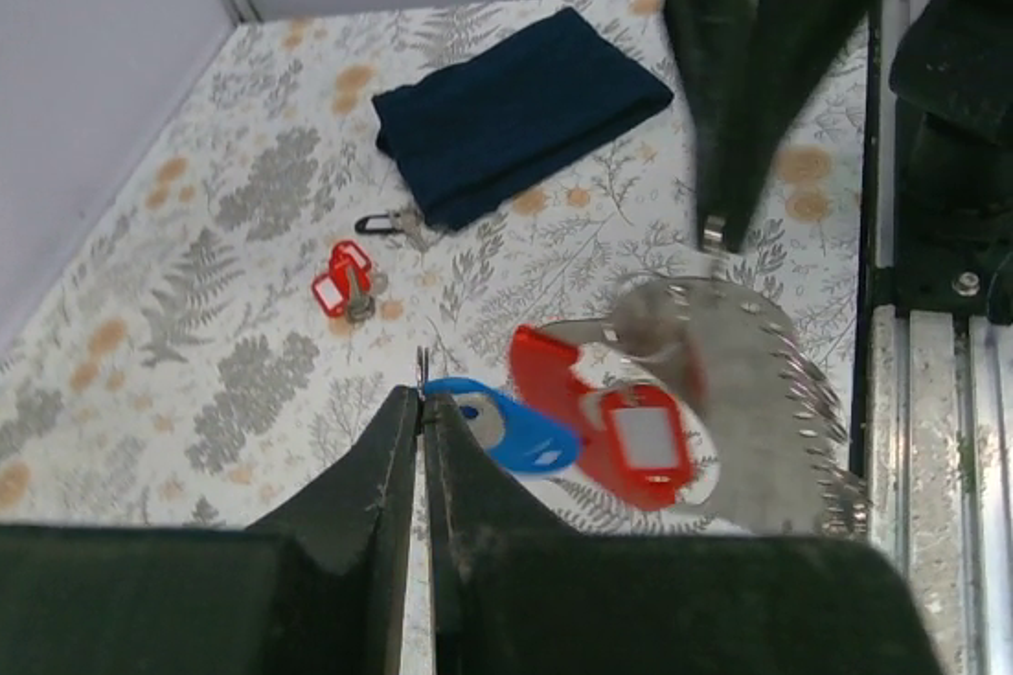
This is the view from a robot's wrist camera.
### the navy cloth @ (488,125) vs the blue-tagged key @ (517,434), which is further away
navy cloth

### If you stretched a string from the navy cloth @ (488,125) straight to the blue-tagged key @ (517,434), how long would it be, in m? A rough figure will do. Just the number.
0.49

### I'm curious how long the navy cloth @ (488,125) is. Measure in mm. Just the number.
216

